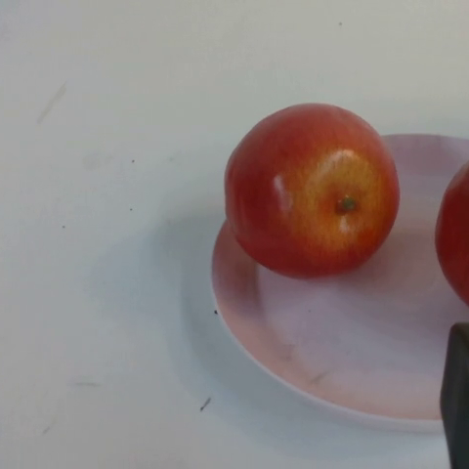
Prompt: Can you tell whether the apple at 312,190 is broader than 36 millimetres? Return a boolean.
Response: True

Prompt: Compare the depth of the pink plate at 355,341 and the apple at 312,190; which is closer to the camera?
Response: The apple is closer to the camera.

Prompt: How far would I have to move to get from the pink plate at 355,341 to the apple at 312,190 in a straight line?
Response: Straight line: 3 inches.

